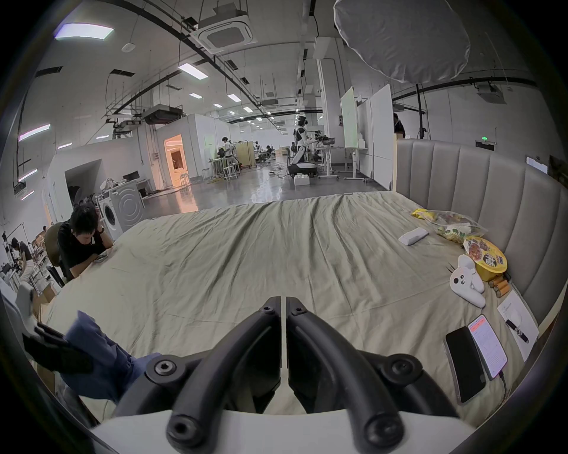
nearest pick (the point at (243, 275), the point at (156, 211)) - The point at (243, 275).
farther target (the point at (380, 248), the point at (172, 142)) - The point at (172, 142).
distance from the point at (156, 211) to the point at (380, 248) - 4.6m.
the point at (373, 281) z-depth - 0.4m.
